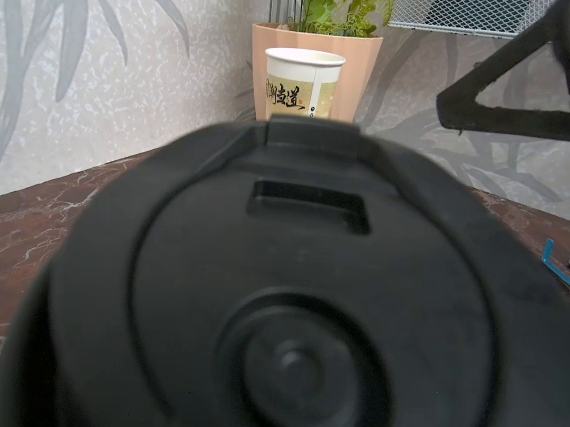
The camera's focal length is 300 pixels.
In this image, how far are the gripper's fingertips from the cup?
[1] 29.3 centimetres
[2] 13.6 centimetres
-> 1
